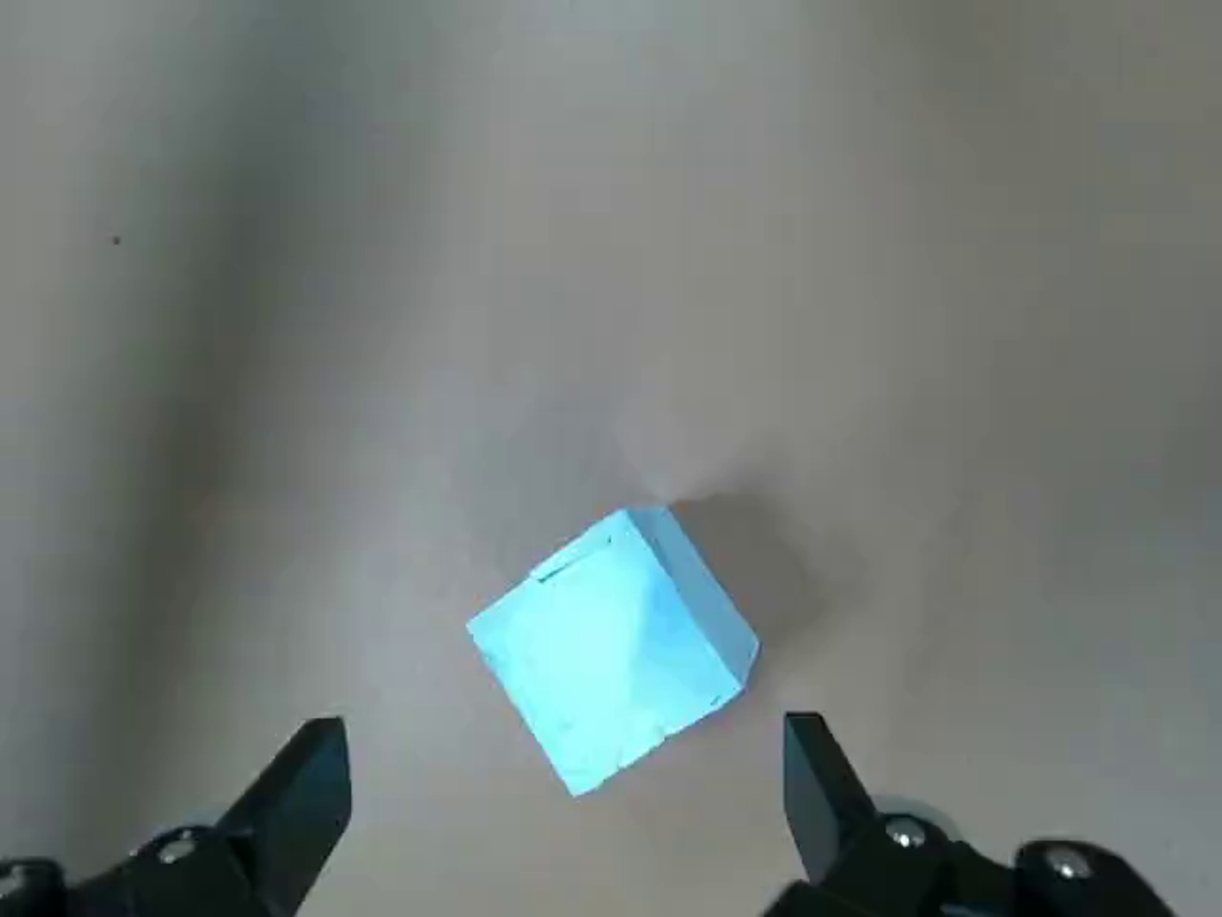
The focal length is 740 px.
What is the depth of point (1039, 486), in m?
0.233
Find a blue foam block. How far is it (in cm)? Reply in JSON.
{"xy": [617, 644], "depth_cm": 20.7}
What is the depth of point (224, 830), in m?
0.107
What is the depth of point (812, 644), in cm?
25.0
